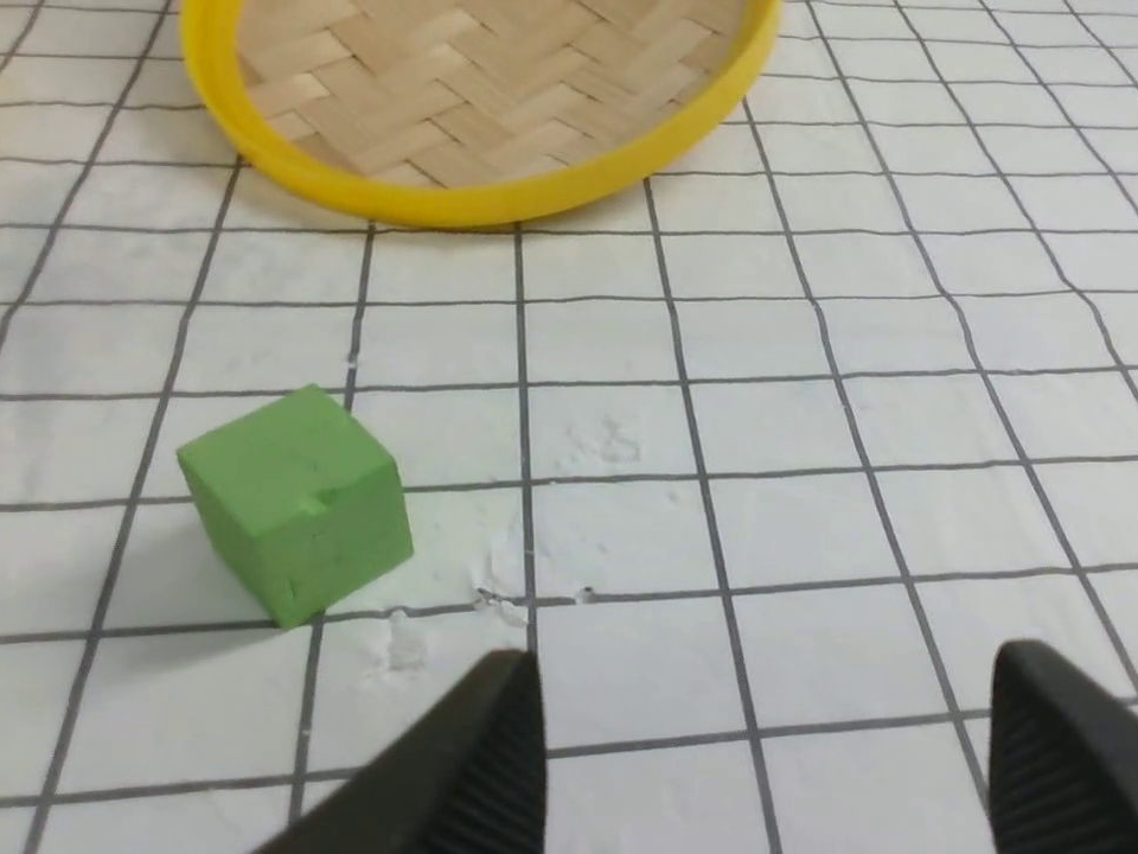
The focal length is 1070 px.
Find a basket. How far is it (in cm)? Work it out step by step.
Pixel: (439, 114)
Edges: (212, 113), (727, 113)
Span in the image = 727 - 212 = 515 px
Physical span ≈ 17.5 cm
Depth = focal length * physical span / span in the image = 1070 * 17.5 / 515 = 36.4 cm
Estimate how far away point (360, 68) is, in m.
0.384
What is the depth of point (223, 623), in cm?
24.6
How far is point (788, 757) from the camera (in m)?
0.238
